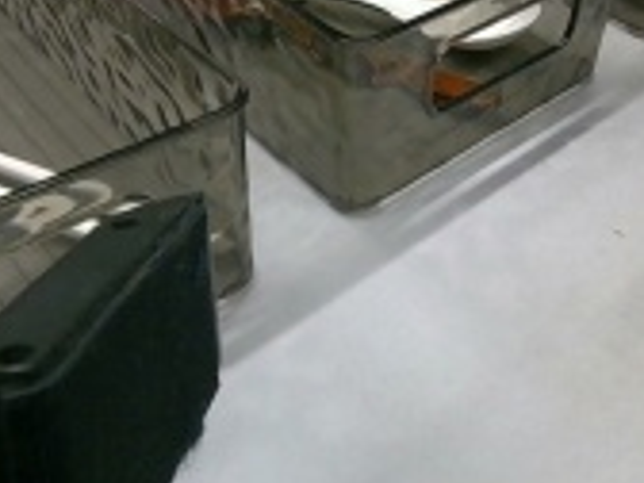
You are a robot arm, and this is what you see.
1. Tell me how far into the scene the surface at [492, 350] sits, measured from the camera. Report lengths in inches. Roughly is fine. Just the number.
10
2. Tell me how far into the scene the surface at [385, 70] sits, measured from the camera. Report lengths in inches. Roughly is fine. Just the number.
10
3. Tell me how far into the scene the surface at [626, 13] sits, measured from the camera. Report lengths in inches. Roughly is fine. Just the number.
15
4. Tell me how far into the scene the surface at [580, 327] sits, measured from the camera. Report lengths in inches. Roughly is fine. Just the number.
11
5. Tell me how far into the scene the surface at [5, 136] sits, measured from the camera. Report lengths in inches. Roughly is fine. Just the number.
13
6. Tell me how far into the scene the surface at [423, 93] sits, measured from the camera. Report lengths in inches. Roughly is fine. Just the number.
11
